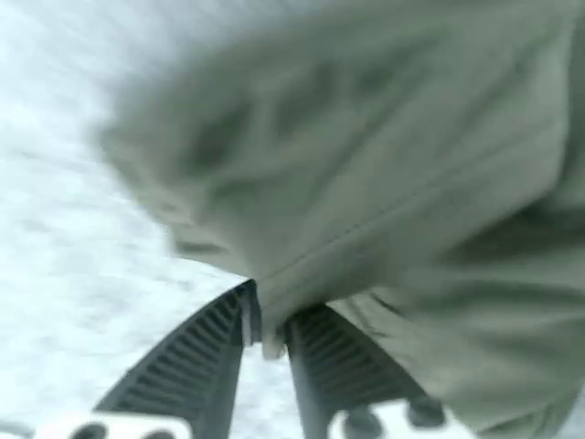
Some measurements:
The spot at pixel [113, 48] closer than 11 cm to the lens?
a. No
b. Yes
a.
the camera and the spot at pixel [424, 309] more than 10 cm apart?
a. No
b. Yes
b.
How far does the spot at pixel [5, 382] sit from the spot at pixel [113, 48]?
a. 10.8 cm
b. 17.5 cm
b.
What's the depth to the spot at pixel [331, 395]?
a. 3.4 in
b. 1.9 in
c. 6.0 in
a.
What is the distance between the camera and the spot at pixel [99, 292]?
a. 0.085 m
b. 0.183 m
b.
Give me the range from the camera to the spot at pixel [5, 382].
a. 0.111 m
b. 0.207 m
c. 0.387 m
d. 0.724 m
b.
